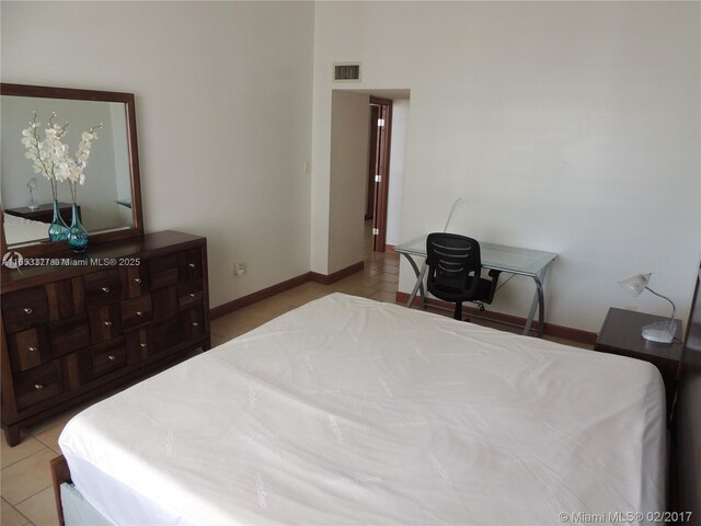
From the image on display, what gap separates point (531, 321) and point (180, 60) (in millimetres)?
3197

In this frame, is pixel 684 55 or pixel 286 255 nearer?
pixel 684 55

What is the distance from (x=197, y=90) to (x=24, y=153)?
1.35 m

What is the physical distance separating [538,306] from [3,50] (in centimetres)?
391

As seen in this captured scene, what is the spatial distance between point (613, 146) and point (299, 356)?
9.28ft

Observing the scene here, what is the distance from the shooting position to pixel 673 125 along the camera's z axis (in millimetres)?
3299

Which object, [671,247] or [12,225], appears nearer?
[12,225]

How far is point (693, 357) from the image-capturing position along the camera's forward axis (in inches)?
76.3

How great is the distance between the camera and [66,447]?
1.60 metres

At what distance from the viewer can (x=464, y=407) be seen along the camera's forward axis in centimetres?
176

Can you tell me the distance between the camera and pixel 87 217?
300 centimetres

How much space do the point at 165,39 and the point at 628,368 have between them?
3388 mm

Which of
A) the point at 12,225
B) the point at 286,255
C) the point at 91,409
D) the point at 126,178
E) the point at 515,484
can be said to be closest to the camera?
the point at 515,484

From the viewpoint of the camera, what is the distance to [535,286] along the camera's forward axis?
4031mm

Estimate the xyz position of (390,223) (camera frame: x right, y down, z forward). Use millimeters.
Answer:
(536, -536, 6527)

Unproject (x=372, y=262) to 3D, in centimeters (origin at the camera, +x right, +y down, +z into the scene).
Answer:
(28, -1, 615)

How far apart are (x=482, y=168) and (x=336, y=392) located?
281cm

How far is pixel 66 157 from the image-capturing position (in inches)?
110

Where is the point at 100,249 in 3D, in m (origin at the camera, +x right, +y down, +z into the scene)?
(-1.51, -0.08, 2.95)

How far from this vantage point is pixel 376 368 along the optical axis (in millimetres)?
2029

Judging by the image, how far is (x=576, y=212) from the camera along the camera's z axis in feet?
12.2

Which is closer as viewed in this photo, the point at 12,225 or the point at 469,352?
the point at 469,352

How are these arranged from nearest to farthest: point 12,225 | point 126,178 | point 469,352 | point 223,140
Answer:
point 469,352, point 12,225, point 126,178, point 223,140
